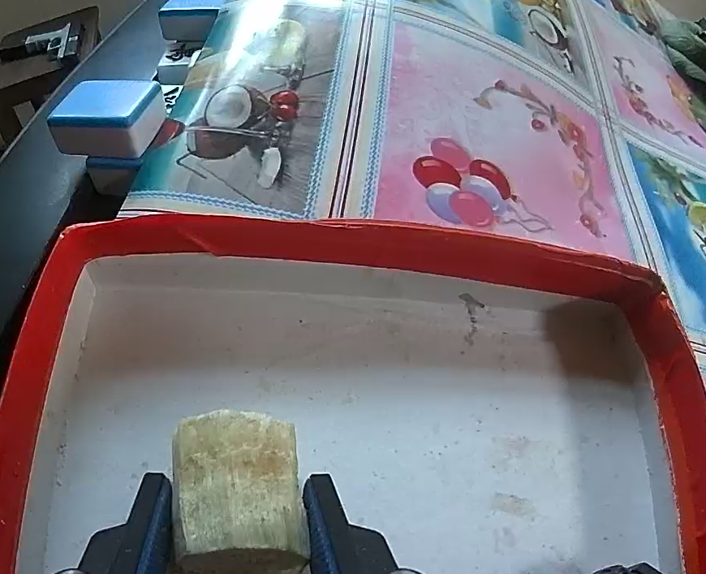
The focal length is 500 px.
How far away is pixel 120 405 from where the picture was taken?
12.8 cm

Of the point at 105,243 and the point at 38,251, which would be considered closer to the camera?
the point at 105,243

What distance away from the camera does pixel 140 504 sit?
0.091m

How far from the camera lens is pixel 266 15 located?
21.7cm

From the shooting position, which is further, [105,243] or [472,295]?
[472,295]

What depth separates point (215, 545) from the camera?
0.088 m

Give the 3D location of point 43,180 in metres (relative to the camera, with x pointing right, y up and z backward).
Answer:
(-0.134, 0.053, -0.189)

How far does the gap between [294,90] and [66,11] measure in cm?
128.0

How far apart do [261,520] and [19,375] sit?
0.071 meters

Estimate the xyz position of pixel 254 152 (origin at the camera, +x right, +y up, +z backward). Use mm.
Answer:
(-35, 51, -180)

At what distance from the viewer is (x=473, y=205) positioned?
195 millimetres

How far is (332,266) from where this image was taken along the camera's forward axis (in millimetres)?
152

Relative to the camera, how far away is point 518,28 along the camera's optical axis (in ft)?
0.832

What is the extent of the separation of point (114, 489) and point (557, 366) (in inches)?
5.67

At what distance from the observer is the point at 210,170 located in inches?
6.86

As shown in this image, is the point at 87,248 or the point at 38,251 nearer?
the point at 87,248

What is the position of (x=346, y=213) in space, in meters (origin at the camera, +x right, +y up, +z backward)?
(-0.002, 0.026, -0.177)

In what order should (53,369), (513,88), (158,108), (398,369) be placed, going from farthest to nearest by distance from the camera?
(513,88) > (158,108) > (398,369) > (53,369)

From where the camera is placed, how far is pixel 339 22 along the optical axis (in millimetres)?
218

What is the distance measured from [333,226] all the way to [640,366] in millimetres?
122

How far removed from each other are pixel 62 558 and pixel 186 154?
14.5 cm

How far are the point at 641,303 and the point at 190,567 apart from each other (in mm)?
166

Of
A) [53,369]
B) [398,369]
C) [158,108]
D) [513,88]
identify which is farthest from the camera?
[513,88]
